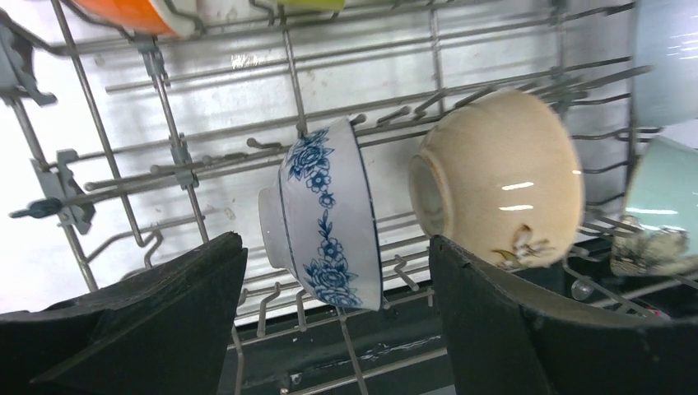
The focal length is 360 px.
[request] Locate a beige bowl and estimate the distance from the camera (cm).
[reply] [502, 177], 18.6 cm
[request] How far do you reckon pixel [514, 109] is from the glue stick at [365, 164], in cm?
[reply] I can't see the glue stick here.
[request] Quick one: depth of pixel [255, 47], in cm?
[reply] 27.2 cm.
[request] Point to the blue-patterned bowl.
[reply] [325, 216]
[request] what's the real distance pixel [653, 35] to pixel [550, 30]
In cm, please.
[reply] Looks like 10.4 cm.
